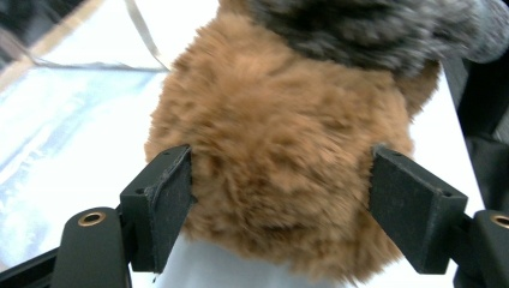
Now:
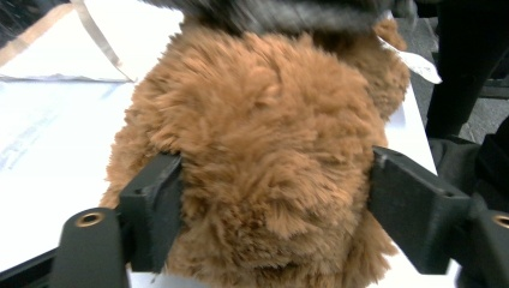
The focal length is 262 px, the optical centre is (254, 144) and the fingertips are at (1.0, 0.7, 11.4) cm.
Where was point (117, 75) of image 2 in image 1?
[154, 63]
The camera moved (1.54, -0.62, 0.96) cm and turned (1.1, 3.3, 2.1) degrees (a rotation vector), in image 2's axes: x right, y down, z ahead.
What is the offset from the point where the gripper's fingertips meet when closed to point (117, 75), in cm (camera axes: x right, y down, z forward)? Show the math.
Same point in image 1: (154, 63)
Lens distortion: small, but the point shifts too little to triangulate reliably
Depth ≈ 29.9 cm
Right of the camera ≈ -15.9 cm
Down from the camera ≈ -8.0 cm
Offset = (right, down, depth) - fingertips = (-15.9, -8.0, 29.9) - (1.0, 0.7, 11.4) = (-16.9, -8.7, 18.5) cm
Between the fingers? no
